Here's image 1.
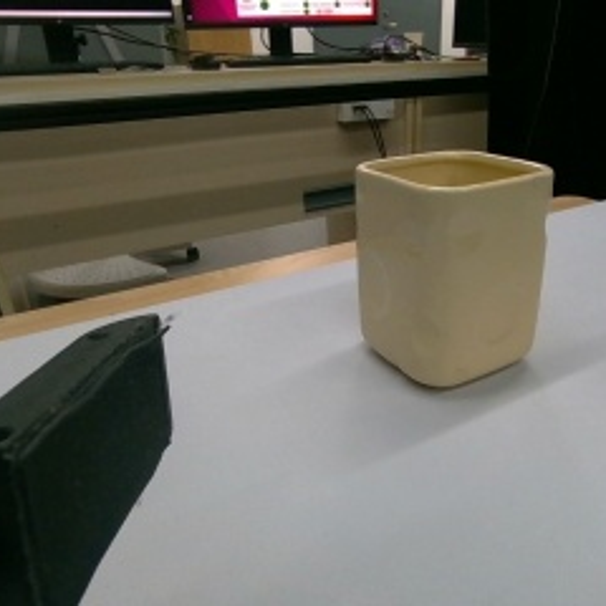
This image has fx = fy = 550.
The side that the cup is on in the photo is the right.
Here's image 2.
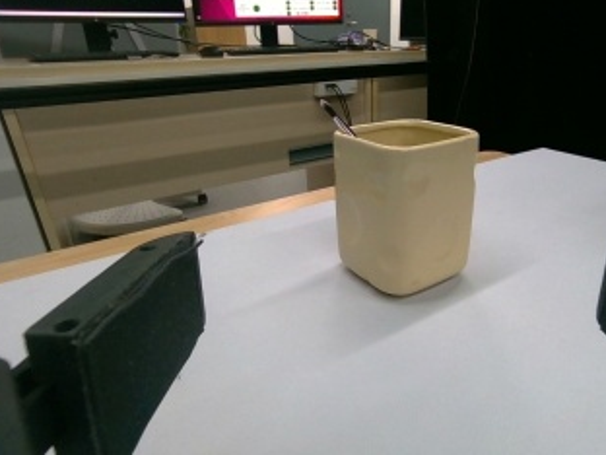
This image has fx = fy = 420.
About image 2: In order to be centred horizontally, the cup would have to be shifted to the left.
